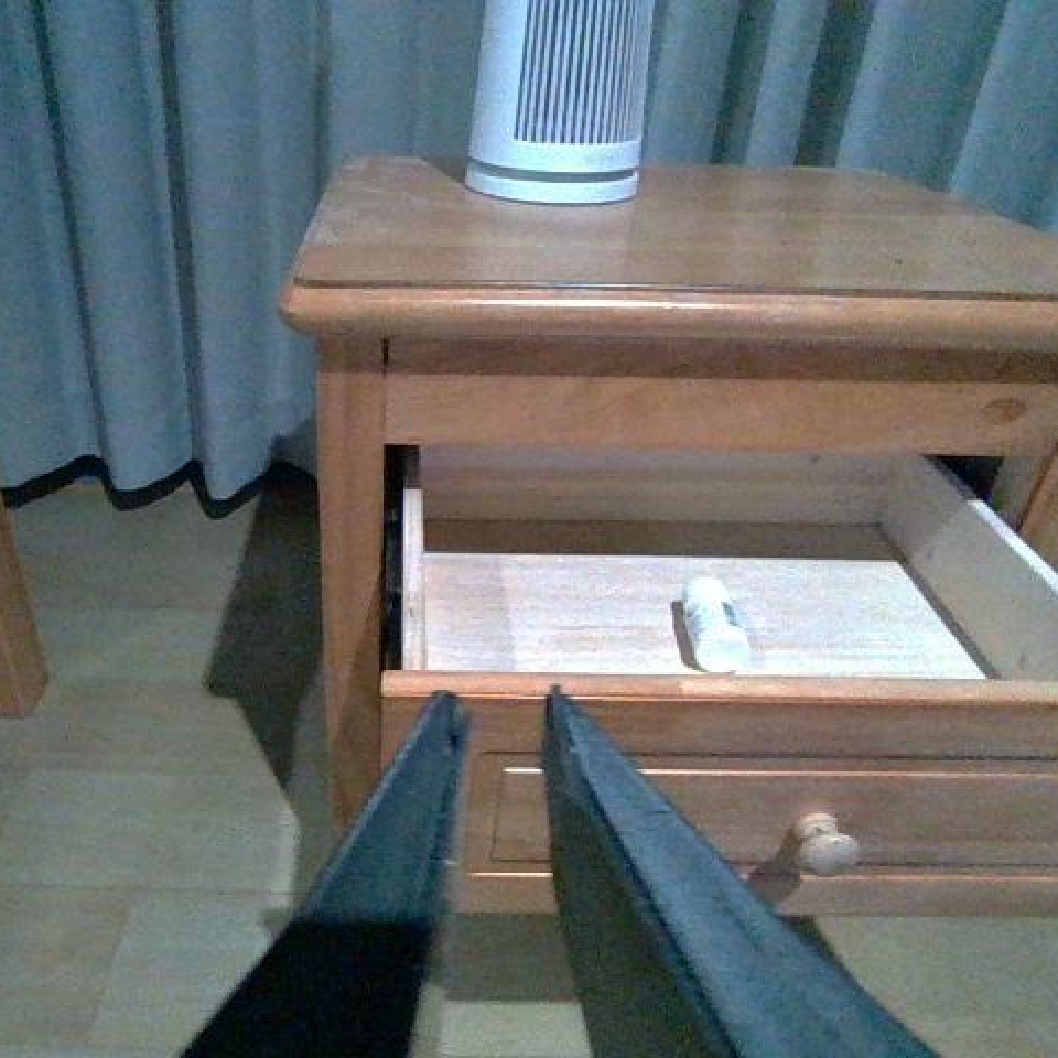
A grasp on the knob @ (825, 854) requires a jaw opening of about 0.022 m.
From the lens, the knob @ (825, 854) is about 0.356 m away.
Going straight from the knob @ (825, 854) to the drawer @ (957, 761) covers 0.064 m.
